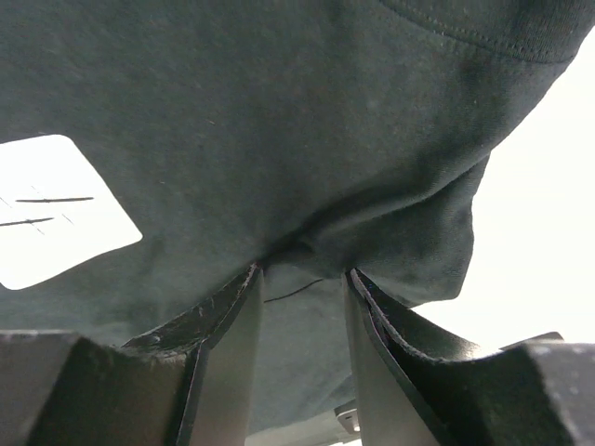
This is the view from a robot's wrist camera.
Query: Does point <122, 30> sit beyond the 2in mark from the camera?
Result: yes
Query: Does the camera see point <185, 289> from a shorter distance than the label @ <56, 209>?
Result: no
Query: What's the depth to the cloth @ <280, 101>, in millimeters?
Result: 116mm
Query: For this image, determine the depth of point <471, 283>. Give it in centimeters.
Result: 22.1cm
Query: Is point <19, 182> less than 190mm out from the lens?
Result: yes
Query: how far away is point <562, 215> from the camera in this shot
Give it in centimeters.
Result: 19.0cm
